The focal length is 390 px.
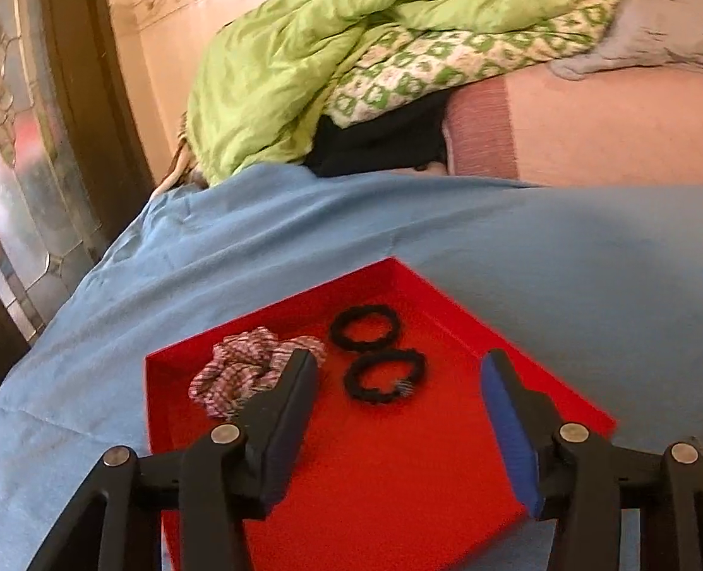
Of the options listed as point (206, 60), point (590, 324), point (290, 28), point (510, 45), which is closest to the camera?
point (590, 324)

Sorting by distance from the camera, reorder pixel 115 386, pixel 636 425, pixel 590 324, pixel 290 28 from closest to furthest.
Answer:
pixel 636 425 < pixel 590 324 < pixel 115 386 < pixel 290 28

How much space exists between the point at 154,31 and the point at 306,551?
4.032ft

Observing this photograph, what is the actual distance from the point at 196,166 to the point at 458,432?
703 mm

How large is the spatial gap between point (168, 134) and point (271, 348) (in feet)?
3.454

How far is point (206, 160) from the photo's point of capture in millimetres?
656

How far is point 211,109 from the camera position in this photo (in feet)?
2.058

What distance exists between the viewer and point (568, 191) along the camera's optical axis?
0.473 meters

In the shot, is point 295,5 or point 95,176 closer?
point 295,5

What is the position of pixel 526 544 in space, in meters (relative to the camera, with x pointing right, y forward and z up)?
(0.084, 0.153, -0.137)

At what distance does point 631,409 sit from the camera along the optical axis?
0.196m

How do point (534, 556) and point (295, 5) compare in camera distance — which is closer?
point (534, 556)

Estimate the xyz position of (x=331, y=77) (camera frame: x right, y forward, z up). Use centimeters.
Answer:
(-4.2, 59.8, 35.4)

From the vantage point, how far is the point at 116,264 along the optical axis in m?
0.515

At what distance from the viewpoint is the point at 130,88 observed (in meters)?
0.888

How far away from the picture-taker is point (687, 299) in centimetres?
24.9

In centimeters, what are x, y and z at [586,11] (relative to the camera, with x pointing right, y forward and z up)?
(34.5, 39.7, 41.6)

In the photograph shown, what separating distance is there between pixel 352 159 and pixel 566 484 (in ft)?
2.012

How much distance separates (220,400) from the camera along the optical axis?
0.244m

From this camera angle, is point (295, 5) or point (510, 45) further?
point (295, 5)

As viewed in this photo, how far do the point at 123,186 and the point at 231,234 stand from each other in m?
0.694

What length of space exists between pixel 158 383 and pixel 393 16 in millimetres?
643

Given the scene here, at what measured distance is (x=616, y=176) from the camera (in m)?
0.479
